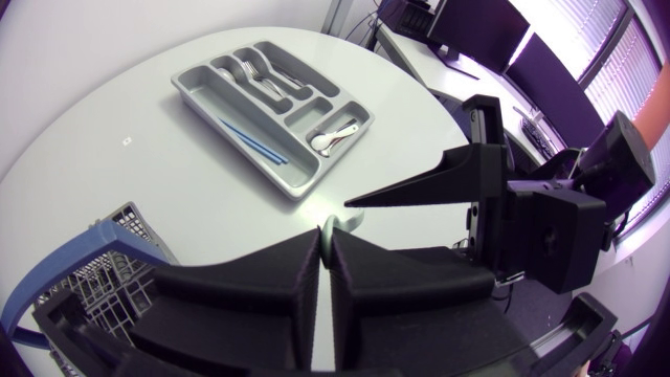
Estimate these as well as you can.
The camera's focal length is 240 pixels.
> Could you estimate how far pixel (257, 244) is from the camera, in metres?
0.322 metres
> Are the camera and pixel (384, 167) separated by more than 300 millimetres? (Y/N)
Y
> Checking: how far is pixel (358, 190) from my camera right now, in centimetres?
42.8 centimetres
